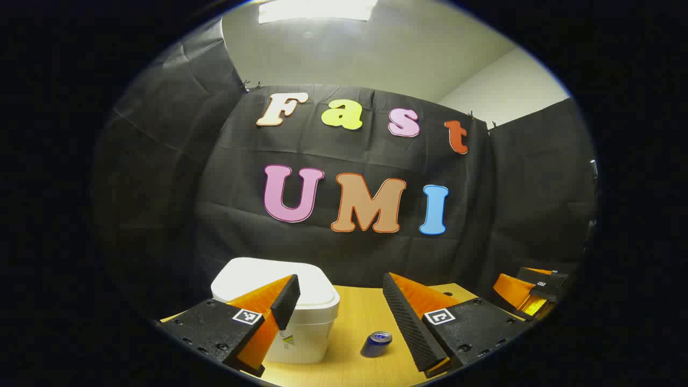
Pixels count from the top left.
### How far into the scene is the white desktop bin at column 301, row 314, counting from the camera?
Estimated at 6.9 in.

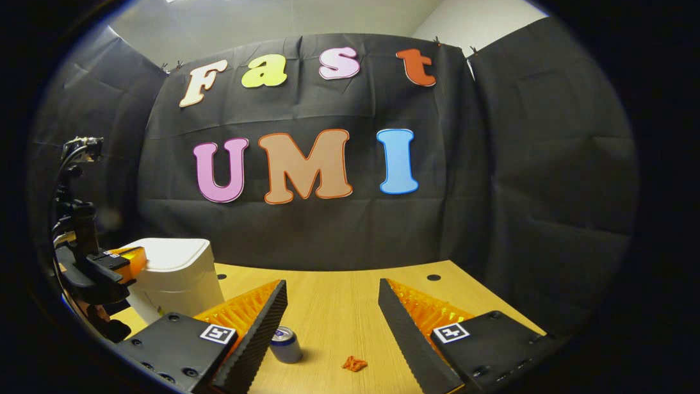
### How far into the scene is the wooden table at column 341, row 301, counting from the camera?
Estimated at 23.6 in.

